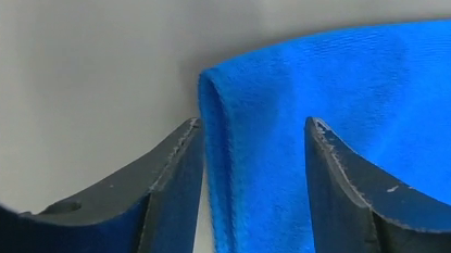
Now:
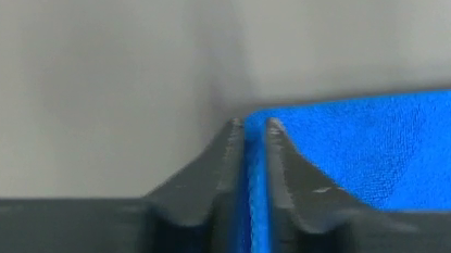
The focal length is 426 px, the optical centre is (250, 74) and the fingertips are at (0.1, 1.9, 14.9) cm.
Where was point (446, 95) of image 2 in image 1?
[426, 25]
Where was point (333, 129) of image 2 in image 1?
[318, 65]
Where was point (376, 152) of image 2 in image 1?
[361, 84]
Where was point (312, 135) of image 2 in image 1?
[301, 72]
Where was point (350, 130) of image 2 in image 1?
[334, 65]
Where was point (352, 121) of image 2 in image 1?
[335, 55]
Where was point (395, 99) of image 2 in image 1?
[375, 31]
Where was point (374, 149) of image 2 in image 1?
[358, 81]
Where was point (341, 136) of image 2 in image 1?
[326, 71]
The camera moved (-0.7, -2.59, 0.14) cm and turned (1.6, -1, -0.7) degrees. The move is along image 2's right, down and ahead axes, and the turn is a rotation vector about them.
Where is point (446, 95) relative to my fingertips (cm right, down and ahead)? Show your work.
In image 1: (426, 25)
Lens distortion: small
Without the rotation = (426, 25) rotated by (-1.6, 1, 0.7) degrees = (435, 39)
Disparity in y = 39 − 95 = -56 px
Pixels from centre = 39 − 74 = -35 px
Depth = (focal length × move down − pixels from centre × move ahead) ÷ disparity = (426 × (-2.59) − (-35) × 0.14) ÷ (-56) = (-1103.34 − (-4.9)) ÷ (-56) = -1098.44 ÷ (-56) = 19.6 cm
Right of the camera = (x − centre x) × depth ÷ focal length = (446 − 250) × 19.6 ÷ 426 = 9.0 cm
Down from the camera = (y − centre y) × depth ÷ focal length = (95 − 74) × 19.6 ÷ 426 = 1.0 cm
From the fingertips = (right, down, depth) − fingertips = (9.0, 1.0, 19.6) − (0.1, 1.9, 14.9) = (8.9, -0.9, 4.7) cm
If I closed now, would that point be between the fingertips? no
